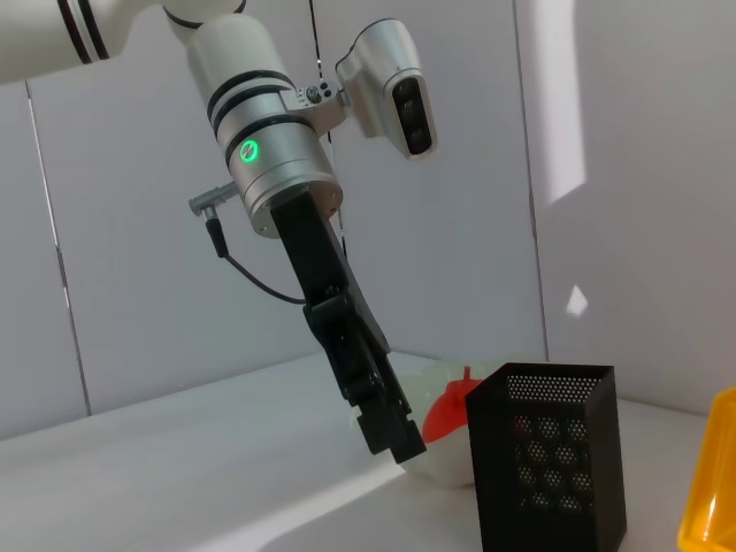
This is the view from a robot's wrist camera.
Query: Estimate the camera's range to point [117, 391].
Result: 37.1 inches
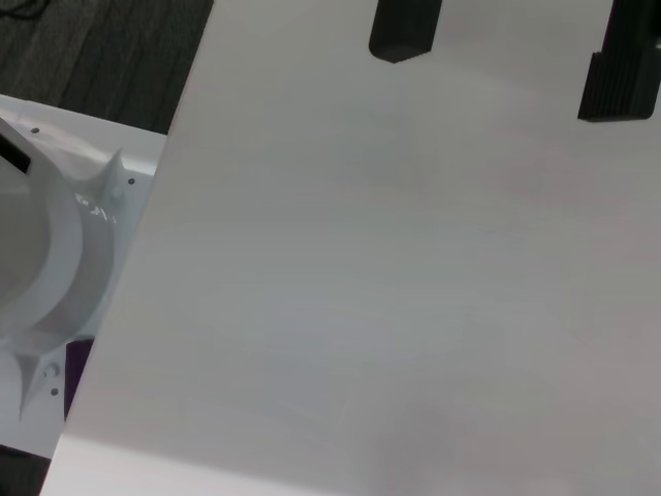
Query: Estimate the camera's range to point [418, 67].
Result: 9.4 inches
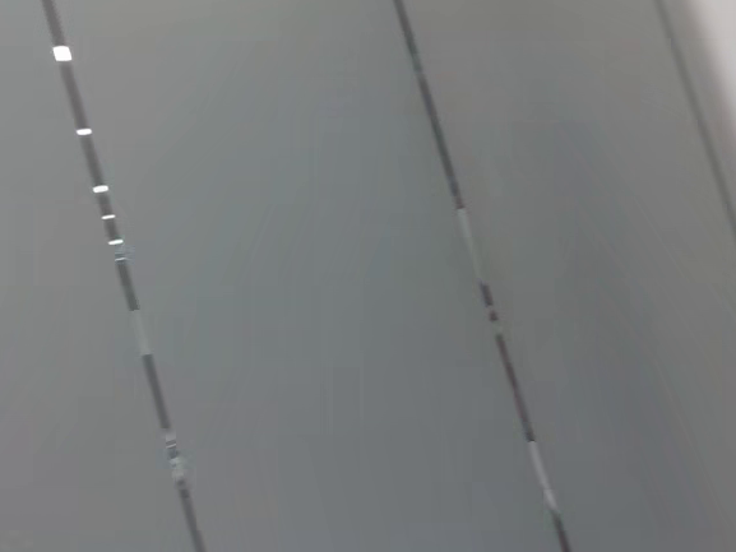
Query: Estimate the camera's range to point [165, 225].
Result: 33.3 inches
